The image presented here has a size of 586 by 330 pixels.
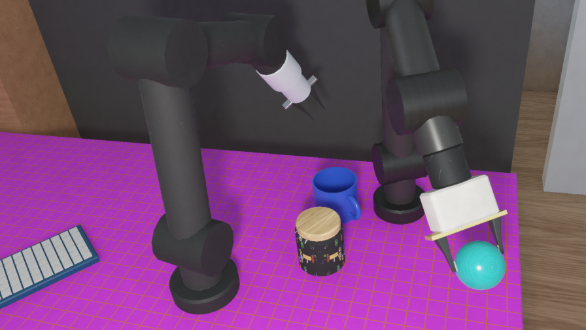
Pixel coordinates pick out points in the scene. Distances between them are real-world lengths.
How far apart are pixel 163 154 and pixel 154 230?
16.3 cm

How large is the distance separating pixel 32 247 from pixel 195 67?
60.8 cm

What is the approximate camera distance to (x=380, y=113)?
1.45 m

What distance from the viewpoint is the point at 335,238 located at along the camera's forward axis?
93.2 cm

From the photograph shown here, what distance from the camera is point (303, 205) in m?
1.15

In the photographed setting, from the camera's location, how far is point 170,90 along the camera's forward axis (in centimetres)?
74.8

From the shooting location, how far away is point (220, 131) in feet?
5.40

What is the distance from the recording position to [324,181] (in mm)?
1127

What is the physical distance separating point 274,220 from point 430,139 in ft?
1.55

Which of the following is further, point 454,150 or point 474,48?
point 474,48

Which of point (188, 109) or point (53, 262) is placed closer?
point (188, 109)

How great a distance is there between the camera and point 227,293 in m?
0.93

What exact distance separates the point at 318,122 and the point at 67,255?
748mm

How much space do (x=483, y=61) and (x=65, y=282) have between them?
1.03 m

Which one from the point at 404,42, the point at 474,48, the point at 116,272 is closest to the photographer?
the point at 404,42

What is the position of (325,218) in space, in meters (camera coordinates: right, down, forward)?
(0.057, 0.093, 0.950)

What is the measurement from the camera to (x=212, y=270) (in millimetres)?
889

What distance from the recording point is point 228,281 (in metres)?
0.94

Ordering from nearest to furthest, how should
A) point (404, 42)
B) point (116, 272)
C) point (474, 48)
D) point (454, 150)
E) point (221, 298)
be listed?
point (454, 150) → point (404, 42) → point (221, 298) → point (116, 272) → point (474, 48)

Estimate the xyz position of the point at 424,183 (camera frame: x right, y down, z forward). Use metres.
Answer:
(0.283, 0.039, 1.166)

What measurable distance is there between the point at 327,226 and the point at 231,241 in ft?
0.55

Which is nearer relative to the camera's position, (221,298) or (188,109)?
(188,109)

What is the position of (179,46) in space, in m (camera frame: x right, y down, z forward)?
(-0.150, -0.156, 0.716)
